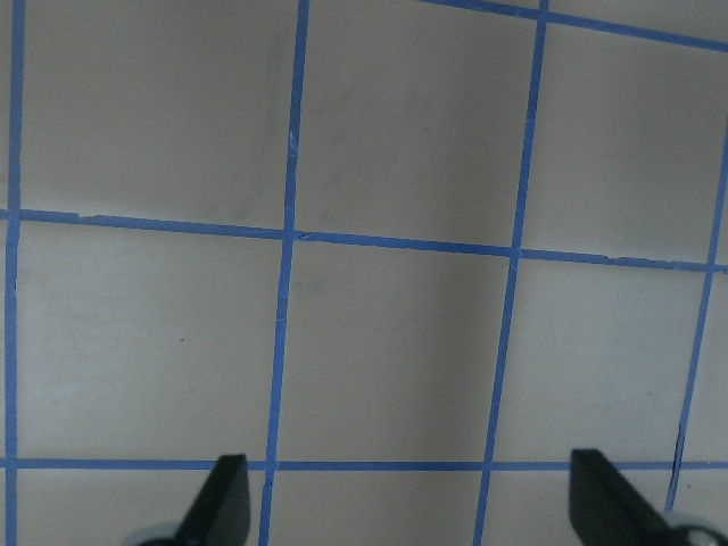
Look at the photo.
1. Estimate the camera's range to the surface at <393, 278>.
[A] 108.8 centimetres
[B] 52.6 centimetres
B
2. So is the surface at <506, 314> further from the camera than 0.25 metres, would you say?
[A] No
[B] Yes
B
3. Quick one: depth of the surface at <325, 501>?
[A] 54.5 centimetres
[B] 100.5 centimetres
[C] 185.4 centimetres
A
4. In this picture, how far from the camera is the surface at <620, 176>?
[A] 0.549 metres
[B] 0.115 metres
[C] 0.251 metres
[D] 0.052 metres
A
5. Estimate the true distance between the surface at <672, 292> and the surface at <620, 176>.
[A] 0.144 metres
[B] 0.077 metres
A
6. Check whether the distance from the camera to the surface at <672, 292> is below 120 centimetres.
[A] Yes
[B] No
A
